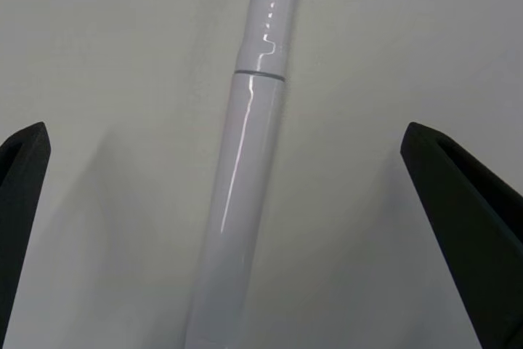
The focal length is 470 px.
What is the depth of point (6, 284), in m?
0.092
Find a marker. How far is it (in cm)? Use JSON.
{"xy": [258, 79], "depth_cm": 15.3}
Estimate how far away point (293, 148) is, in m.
0.154
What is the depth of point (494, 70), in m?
0.147
